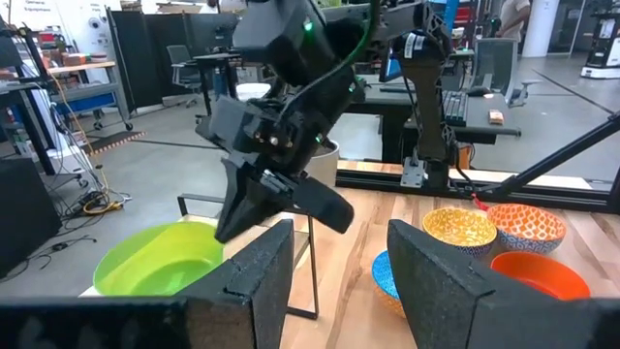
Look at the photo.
### What translation of the gripper, in its own frame, lands the fingertips on the green bowl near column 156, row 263?
A. left: 7.1 inches; down: 5.8 inches; forward: 7.5 inches
B. left: 7.1 inches; up: 5.8 inches; forward: 7.5 inches
C. right: 7.1 inches; up: 5.8 inches; forward: 7.5 inches
D. right: 7.1 inches; down: 5.8 inches; forward: 7.5 inches
A.

